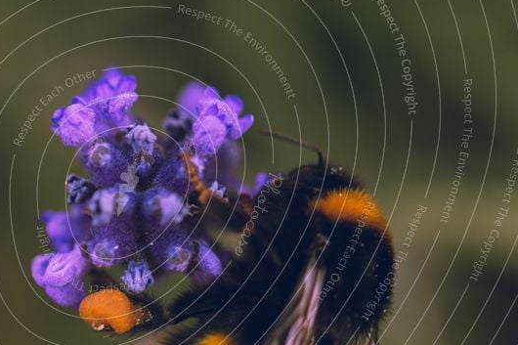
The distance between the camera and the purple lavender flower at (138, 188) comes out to 7cm.
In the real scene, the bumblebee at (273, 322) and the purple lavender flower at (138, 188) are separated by 1cm, point to point.
